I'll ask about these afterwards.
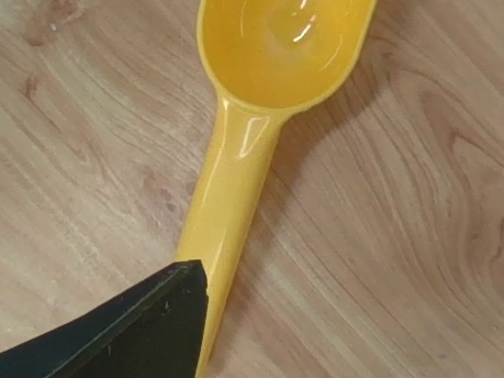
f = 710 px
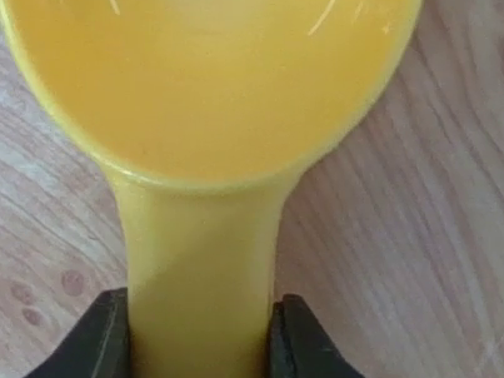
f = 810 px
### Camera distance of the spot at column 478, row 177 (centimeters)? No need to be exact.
16 cm

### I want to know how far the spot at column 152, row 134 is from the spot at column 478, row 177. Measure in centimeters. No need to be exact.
7 cm

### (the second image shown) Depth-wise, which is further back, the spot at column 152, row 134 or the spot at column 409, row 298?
the spot at column 409, row 298

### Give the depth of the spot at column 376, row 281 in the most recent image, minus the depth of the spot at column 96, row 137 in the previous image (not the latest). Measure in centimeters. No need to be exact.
-15 cm

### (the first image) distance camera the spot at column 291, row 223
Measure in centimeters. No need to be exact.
29 cm

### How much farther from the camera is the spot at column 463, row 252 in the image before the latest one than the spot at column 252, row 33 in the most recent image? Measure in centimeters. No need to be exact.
16 cm

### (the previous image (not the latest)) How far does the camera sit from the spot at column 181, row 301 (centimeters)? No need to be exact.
14 cm

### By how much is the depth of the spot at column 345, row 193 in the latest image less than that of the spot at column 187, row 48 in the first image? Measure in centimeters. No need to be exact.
15 cm

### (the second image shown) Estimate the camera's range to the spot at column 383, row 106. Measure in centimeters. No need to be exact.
15 cm

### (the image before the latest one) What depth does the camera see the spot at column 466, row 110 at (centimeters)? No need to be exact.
28 cm

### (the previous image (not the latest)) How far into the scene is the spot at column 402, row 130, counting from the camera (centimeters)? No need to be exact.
29 cm

